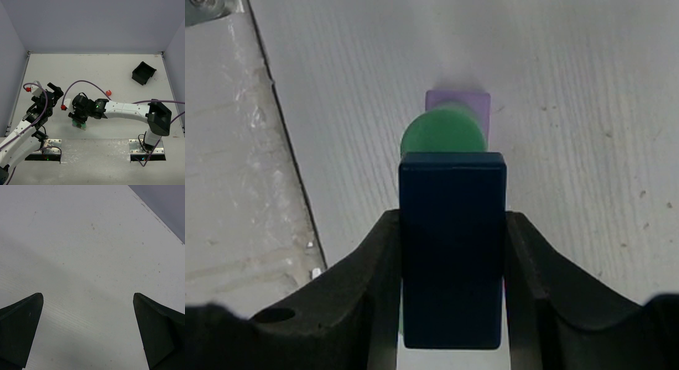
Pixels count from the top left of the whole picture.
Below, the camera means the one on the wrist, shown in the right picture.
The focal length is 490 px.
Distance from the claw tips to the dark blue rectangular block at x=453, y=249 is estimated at 0.014 metres.
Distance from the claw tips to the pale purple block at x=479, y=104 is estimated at 0.091 metres.
